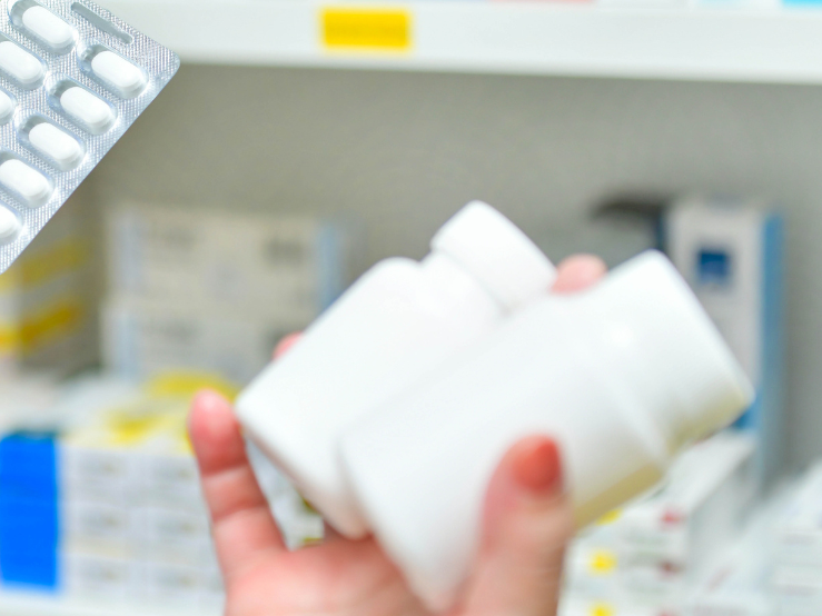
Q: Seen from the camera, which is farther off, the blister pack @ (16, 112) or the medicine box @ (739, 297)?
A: the medicine box
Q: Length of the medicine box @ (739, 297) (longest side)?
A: 4.7 in
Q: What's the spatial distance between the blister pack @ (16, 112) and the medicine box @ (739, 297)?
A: 15.0 in
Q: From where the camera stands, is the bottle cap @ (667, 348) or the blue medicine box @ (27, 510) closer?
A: the bottle cap
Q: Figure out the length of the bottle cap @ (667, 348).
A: 1.8 in
